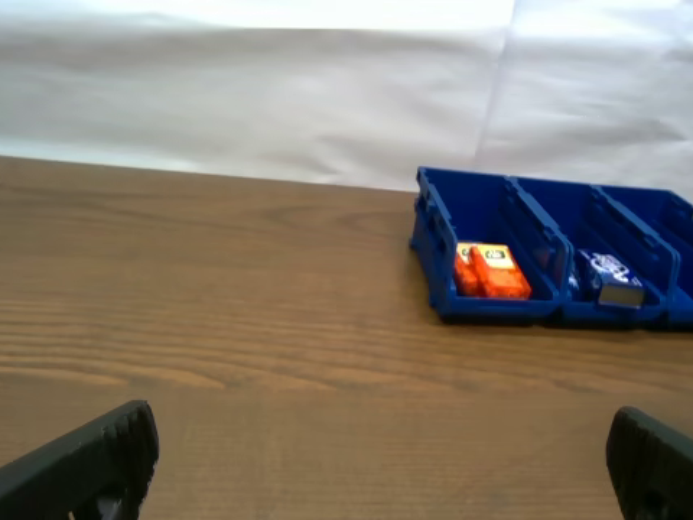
The orange box at column 503, row 282 is located 308 mm from the end effector's fingertips.
Relative to the end effector, the blue packet at column 611, row 283 falls on the right.
